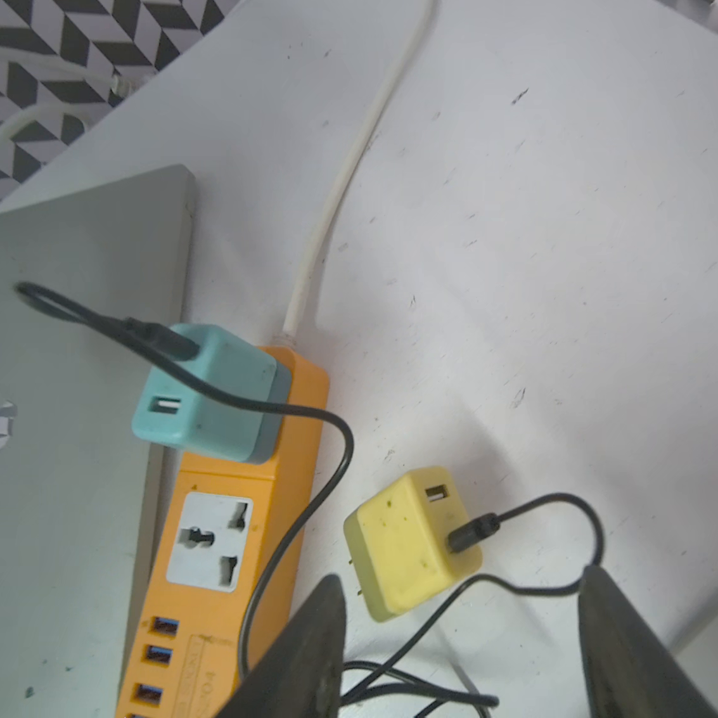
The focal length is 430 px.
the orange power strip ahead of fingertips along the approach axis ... 1 inch
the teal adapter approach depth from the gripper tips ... 2 inches
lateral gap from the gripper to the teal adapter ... left: 3 inches
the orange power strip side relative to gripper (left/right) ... left
